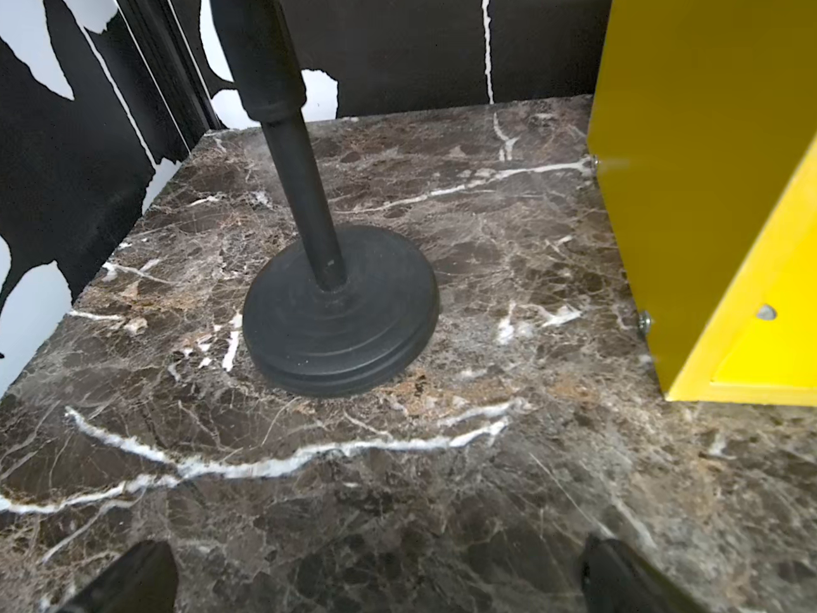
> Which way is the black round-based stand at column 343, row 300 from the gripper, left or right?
left
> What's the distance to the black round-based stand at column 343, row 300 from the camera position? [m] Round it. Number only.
0.22
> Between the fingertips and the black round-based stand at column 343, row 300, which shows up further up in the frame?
the black round-based stand at column 343, row 300
